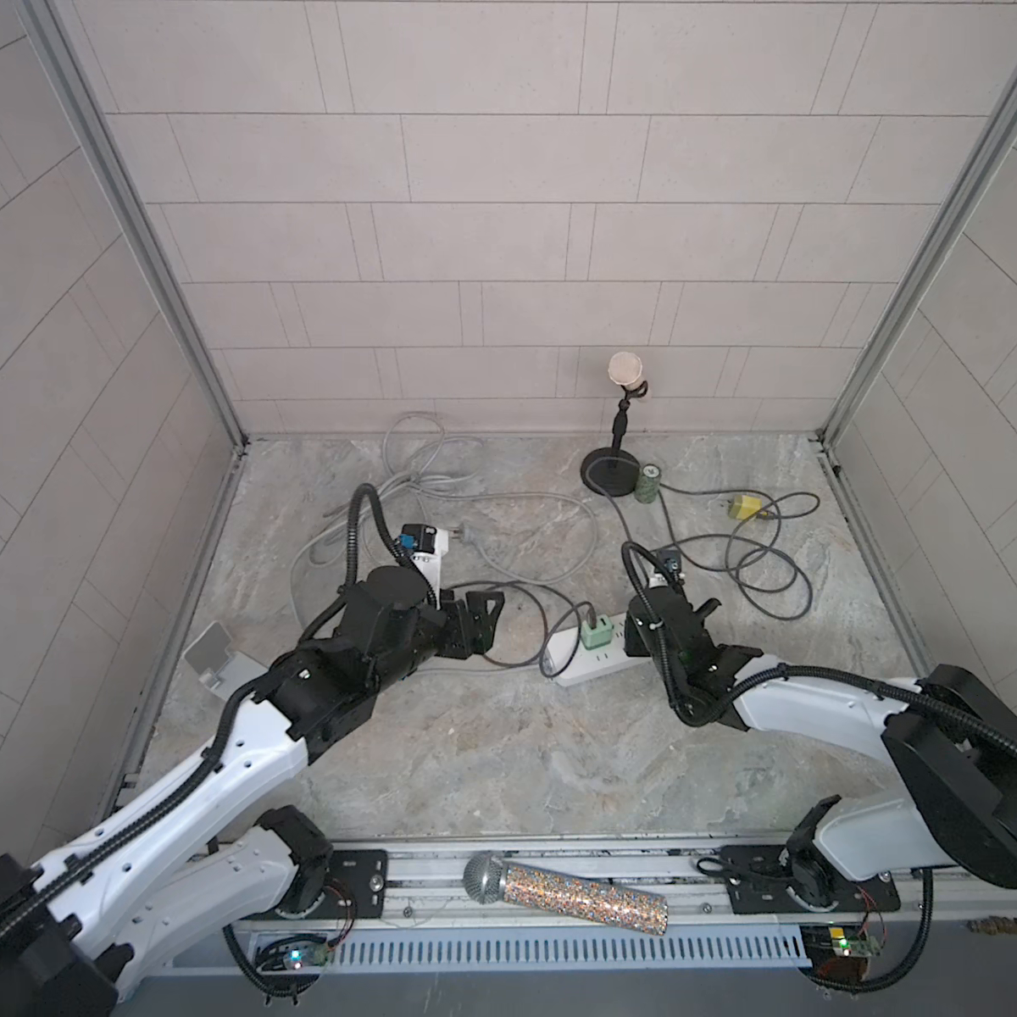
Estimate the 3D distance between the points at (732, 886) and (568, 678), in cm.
30.5
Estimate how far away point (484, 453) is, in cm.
118.7
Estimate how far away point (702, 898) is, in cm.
73.0
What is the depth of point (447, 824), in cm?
78.3
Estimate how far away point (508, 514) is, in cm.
109.4
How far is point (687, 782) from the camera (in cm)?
81.7
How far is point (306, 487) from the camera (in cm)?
112.4
